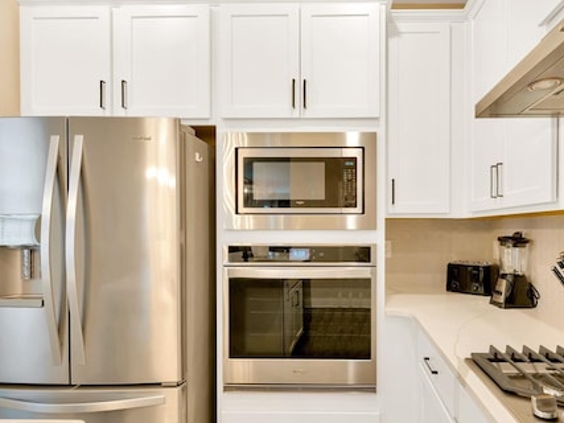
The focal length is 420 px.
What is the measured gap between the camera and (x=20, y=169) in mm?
1911

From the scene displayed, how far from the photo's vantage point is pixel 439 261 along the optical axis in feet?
8.31

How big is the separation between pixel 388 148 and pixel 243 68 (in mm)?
826

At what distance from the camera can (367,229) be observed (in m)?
2.01

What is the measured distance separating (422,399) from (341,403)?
1.26 feet

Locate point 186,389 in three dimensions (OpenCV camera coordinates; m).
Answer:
(-0.42, 0.79, 1.89)

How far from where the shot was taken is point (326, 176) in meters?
2.04

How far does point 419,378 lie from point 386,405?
215 millimetres

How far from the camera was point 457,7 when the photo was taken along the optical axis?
2725mm

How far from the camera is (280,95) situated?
6.92ft

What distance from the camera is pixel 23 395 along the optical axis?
6.12 feet

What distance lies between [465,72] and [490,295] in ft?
4.04

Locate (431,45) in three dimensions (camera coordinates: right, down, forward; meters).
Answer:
(0.78, -0.85, 2.18)

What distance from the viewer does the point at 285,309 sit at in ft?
6.66

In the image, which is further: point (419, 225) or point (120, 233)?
point (419, 225)

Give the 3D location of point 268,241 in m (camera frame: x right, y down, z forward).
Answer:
(-0.06, 0.15, 2.07)

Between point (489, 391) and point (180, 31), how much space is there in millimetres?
2045

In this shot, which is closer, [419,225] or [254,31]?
[254,31]

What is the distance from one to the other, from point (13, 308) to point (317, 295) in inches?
51.0

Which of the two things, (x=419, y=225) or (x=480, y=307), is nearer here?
(x=480, y=307)

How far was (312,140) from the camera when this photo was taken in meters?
2.07
